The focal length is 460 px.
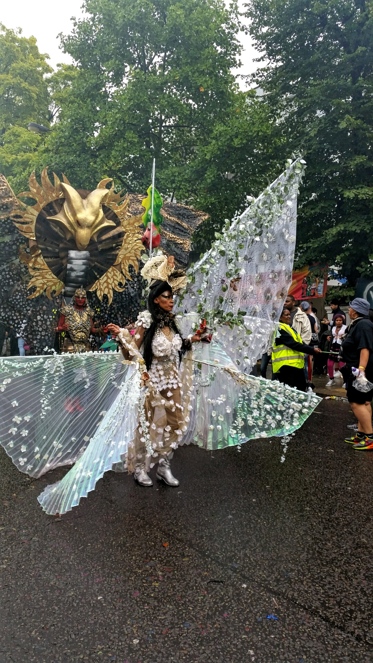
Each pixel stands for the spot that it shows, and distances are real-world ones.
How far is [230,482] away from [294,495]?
22.4 inches

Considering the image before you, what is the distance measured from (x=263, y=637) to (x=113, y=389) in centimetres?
233

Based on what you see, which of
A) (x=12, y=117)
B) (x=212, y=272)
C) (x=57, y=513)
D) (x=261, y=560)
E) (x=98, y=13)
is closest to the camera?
(x=261, y=560)

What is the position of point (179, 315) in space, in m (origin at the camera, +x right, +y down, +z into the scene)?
(-0.07, -0.14, 4.01)

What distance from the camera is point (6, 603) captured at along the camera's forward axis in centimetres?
235

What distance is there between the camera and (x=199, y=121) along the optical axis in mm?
15414

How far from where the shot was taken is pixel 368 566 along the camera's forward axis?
2.74m

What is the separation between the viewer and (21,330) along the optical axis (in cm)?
752

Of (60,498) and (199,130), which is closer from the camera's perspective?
(60,498)

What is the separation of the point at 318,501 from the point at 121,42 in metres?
16.1

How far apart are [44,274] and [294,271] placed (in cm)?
862

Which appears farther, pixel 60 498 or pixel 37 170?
pixel 37 170

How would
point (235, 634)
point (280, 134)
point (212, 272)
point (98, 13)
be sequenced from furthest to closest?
point (98, 13)
point (280, 134)
point (212, 272)
point (235, 634)

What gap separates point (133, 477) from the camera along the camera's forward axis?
13.7ft

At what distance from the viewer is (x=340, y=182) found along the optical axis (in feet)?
34.3

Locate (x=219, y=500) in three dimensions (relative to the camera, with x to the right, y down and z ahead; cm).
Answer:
(26, 135, 366)

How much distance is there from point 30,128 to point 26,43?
428 inches

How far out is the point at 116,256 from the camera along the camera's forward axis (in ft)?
22.9

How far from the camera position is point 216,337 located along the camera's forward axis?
13.1ft

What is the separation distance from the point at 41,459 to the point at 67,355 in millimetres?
871

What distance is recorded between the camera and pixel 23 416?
3.69m

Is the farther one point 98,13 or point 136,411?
point 98,13

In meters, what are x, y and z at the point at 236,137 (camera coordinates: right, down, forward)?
(1.41, -5.51, 13.00)
